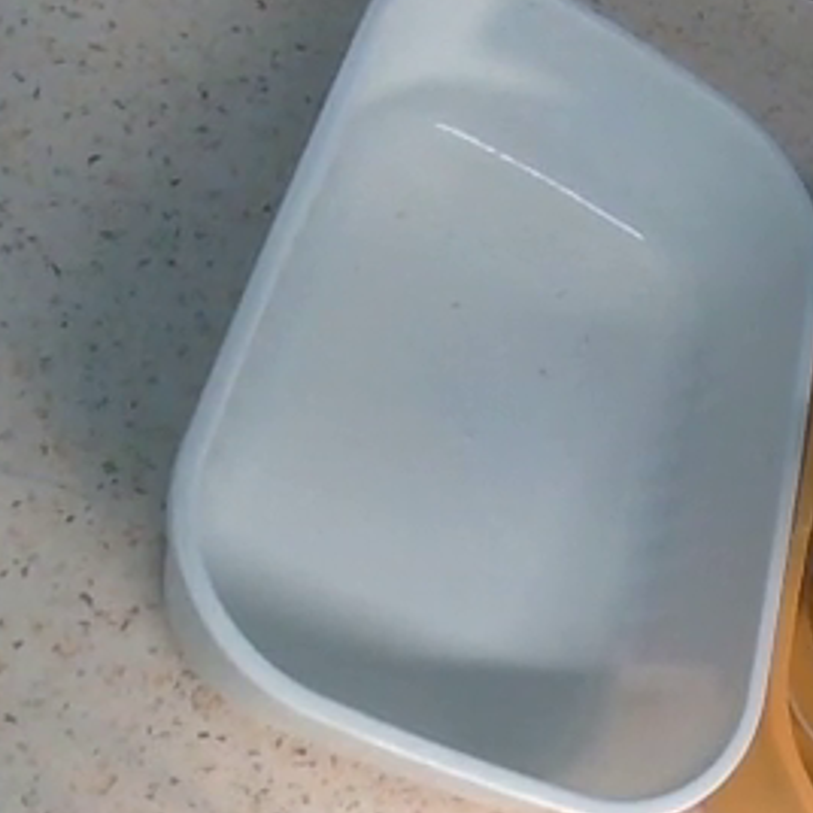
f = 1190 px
What's the actual width across the white tray near (480,514)? 0.162 metres
